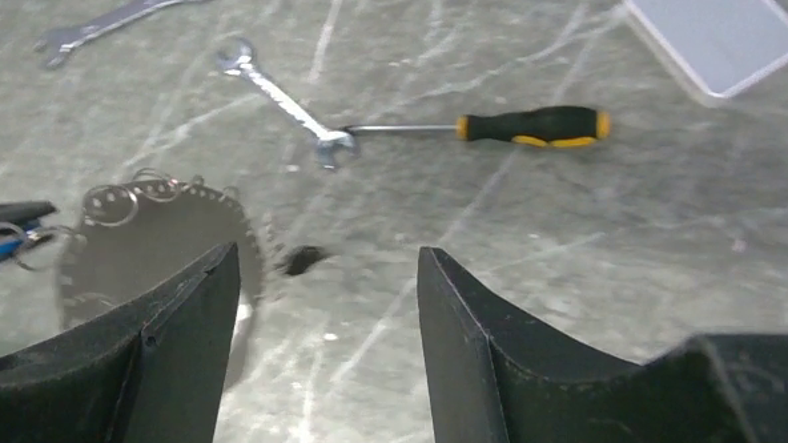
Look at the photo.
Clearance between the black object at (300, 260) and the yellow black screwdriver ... 10 centimeters
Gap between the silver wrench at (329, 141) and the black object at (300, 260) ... 7 centimeters
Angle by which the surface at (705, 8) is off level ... 1 deg
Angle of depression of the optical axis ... 73 deg
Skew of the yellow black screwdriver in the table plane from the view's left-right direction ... 6 deg
